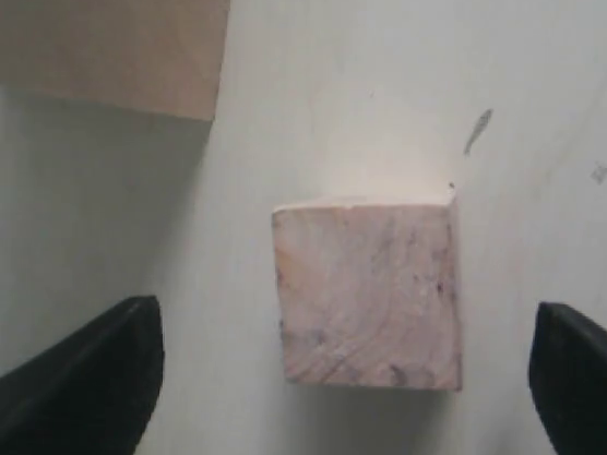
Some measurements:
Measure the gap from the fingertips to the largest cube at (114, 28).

Around 0.085 metres, I'd say.

